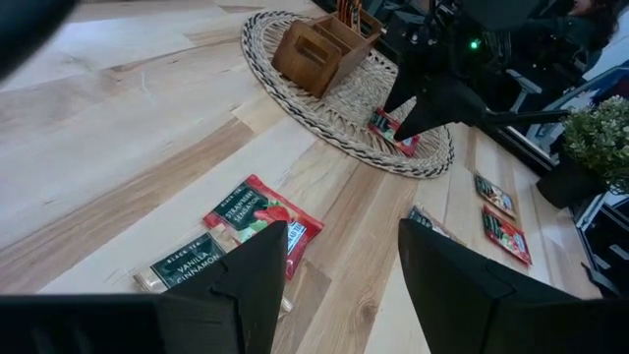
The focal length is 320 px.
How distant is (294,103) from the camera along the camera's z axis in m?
0.378

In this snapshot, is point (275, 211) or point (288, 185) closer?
point (275, 211)

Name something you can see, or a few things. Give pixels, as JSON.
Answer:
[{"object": "red sachet", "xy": [265, 216]}]

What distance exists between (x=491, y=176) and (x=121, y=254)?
54.9cm

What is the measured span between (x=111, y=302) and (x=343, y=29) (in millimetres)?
529

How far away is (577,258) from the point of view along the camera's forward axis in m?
0.499

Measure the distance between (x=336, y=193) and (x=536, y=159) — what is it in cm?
57.1

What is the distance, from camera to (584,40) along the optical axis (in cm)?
159.8

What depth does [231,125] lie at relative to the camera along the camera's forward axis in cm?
30.9

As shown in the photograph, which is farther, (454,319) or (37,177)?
(37,177)

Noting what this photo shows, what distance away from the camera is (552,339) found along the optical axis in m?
0.046

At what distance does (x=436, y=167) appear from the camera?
450 mm

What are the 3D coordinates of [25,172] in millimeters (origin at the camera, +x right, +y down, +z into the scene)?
(-177, -4, 191)

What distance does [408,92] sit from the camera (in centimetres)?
44.5

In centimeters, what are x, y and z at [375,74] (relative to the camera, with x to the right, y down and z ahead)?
(10.6, -18.9, 56.8)

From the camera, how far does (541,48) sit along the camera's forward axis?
1.798 metres

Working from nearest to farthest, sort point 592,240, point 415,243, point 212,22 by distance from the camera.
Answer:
point 415,243
point 212,22
point 592,240

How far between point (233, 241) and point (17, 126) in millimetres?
160
